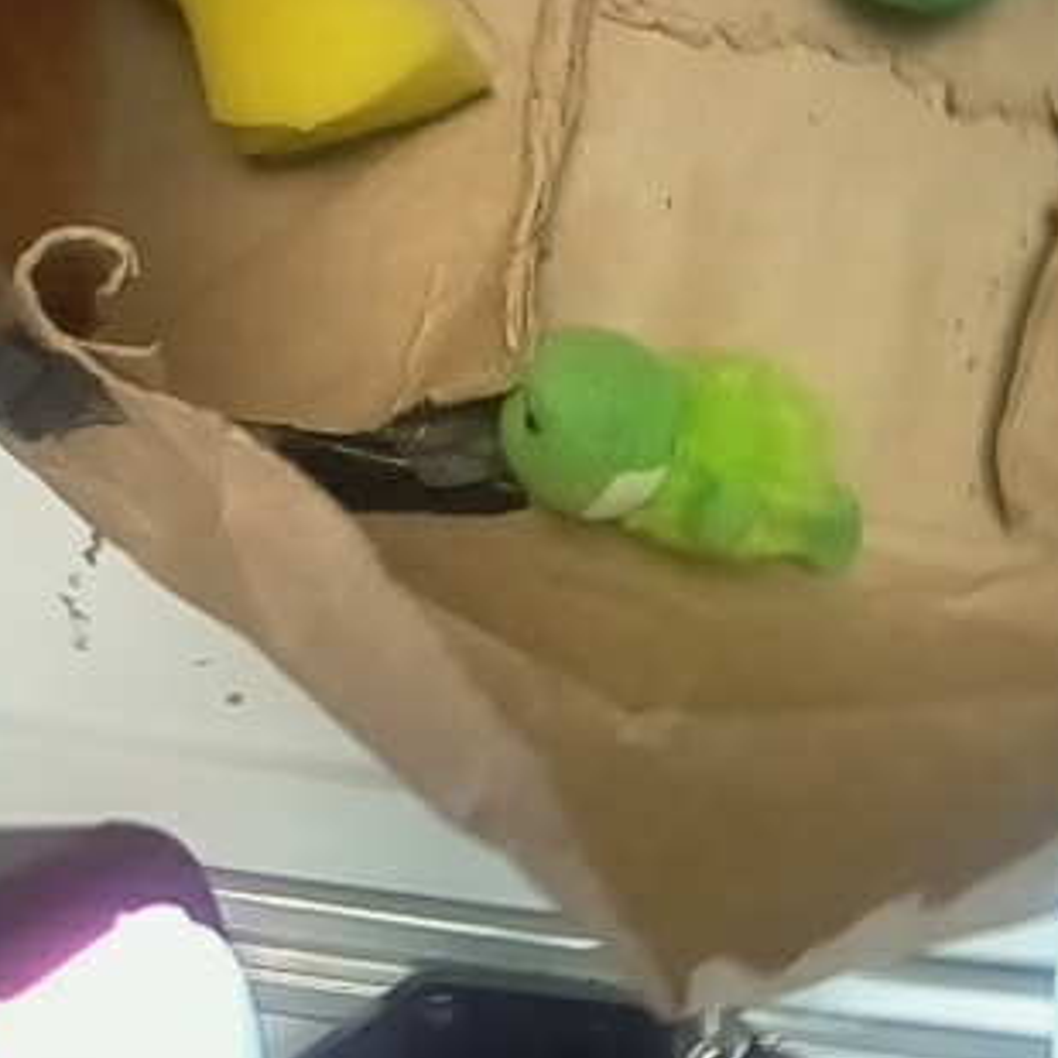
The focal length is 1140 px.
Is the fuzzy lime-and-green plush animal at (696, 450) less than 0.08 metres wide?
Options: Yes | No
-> Yes
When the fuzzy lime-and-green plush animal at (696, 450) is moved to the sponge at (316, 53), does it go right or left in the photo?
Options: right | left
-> left
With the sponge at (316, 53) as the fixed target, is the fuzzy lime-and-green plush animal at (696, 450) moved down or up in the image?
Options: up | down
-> up
